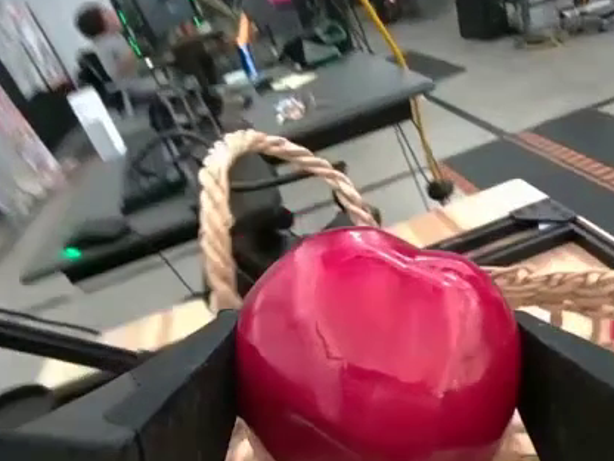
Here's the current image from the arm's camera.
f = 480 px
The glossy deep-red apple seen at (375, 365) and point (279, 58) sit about 129.3 centimetres from each other.
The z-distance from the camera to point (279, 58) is 128.0 centimetres.
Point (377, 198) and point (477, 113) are 127.1 centimetres apart.
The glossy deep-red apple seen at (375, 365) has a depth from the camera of 8.0 centimetres.
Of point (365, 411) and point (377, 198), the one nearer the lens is point (365, 411).
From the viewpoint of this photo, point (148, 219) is 87.5 centimetres away.
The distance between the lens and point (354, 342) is 8.2 centimetres.
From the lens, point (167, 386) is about 6.9 centimetres away.
